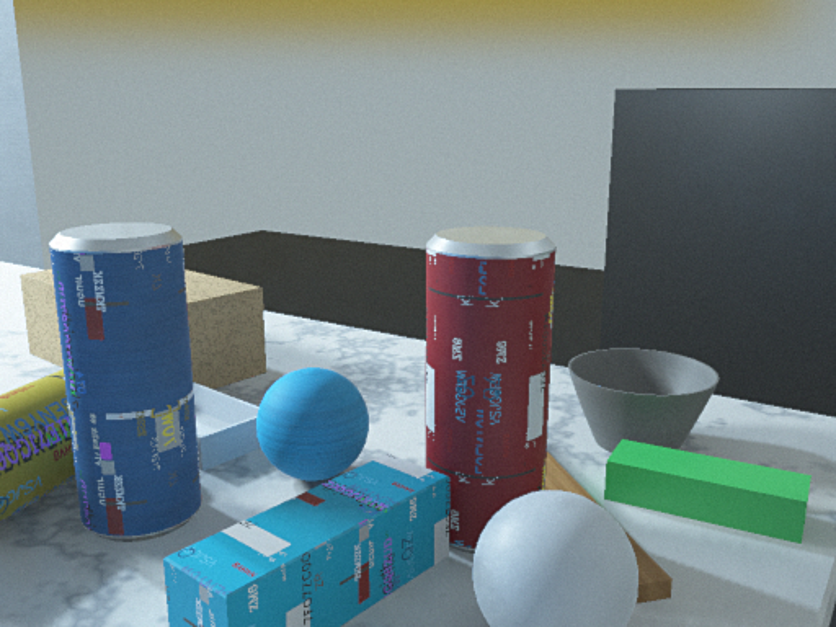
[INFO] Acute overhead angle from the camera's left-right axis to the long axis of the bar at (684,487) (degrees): 28 deg
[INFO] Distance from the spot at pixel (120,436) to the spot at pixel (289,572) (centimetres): 11.1 centimetres
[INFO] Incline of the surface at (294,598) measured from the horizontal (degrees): 90 deg
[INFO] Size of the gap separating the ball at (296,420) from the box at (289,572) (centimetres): 4.0 centimetres
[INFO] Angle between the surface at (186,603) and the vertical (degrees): 0 deg
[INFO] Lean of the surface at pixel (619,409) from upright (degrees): 20 deg
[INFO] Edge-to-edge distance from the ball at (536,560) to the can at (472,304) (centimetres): 2.9 centimetres
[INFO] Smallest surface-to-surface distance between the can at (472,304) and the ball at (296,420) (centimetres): 4.4 centimetres
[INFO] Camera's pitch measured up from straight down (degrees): 75 deg
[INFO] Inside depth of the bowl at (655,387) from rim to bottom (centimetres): 3.7 centimetres
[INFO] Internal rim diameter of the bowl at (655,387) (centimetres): 7.8 centimetres
